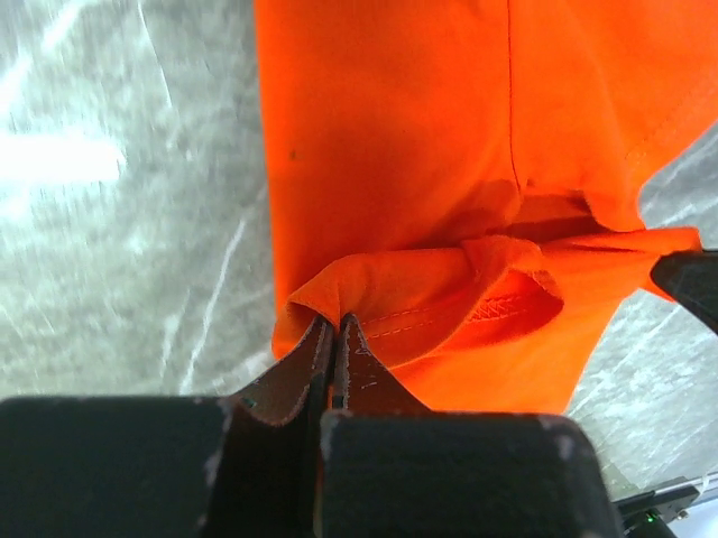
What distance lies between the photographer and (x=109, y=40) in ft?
0.395

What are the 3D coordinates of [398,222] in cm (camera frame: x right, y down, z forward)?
(1.6, -1.9, 17.2)

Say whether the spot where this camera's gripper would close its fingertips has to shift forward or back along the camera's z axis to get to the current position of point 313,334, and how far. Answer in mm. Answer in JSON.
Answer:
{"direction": "back", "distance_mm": 29}

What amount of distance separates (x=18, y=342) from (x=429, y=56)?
0.587 ft

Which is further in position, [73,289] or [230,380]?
[230,380]

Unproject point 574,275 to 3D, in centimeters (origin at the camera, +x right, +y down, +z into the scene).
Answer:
(9.3, 0.1, 18.6)

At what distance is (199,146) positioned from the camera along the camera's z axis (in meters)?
0.143

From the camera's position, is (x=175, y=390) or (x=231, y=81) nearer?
(x=231, y=81)

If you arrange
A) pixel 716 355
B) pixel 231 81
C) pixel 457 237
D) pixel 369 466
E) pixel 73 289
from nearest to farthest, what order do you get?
pixel 369 466, pixel 231 81, pixel 73 289, pixel 457 237, pixel 716 355

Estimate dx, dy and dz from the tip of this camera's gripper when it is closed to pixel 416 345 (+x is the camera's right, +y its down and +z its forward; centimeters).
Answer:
(2.8, 0.9, 1.1)

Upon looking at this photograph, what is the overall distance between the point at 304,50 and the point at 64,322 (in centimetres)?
13.0

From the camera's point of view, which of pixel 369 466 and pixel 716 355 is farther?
pixel 716 355

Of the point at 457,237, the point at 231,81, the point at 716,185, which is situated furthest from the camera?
the point at 716,185

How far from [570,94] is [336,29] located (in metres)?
0.093

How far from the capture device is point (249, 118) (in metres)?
0.143

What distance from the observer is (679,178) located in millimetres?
224

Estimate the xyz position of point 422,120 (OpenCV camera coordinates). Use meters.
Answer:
(0.023, -0.054, 0.155)

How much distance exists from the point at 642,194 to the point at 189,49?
21.8cm

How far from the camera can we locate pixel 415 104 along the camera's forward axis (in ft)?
0.498

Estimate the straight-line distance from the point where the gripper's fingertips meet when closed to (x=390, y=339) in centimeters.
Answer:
2.2

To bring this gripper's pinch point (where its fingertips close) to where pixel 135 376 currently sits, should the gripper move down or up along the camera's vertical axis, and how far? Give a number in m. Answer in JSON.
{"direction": "down", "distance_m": 0.027}

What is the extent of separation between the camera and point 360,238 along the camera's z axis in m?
0.171

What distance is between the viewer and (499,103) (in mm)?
162

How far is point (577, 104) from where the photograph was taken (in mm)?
166

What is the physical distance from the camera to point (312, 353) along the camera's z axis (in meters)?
0.105

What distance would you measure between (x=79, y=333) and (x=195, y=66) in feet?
0.358

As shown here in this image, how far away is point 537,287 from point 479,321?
30 millimetres
